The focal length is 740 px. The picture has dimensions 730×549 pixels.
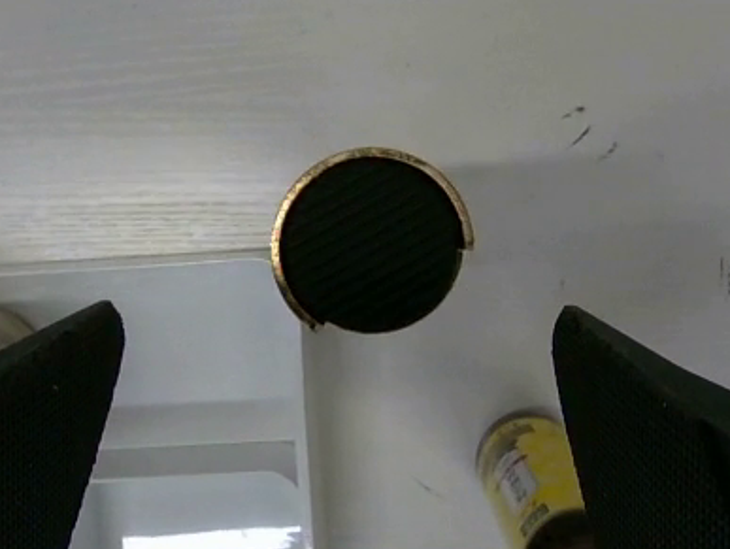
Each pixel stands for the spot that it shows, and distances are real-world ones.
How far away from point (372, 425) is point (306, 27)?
7.03 inches

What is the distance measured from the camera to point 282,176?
326 millimetres

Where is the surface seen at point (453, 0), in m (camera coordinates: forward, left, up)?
(0.316, -0.039, 0.119)

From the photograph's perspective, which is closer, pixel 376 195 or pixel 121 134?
pixel 376 195

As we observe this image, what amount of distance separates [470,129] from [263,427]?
160 millimetres

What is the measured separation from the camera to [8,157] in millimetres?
329

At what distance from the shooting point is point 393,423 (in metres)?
0.335

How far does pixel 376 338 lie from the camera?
1.086 ft

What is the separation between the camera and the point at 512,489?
26.9cm

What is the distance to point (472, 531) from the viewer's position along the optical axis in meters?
0.338

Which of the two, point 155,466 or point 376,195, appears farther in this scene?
point 155,466

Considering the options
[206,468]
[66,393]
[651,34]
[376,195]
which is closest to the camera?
[66,393]

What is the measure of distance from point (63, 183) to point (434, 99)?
170mm

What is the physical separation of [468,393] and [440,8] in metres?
0.170

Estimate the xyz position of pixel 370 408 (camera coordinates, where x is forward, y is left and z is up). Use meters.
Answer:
(0.334, -0.003, -0.059)

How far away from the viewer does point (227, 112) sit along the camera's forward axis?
12.74 inches

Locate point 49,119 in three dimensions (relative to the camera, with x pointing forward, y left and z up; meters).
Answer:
(0.326, 0.141, 0.069)

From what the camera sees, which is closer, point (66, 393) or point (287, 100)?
point (66, 393)

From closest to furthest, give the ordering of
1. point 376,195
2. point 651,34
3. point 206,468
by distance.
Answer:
point 376,195 < point 651,34 < point 206,468

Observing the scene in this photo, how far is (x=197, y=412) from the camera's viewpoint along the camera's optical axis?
0.335m

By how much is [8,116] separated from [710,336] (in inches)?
12.87

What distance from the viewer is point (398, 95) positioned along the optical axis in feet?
1.051

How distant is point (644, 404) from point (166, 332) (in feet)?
0.864
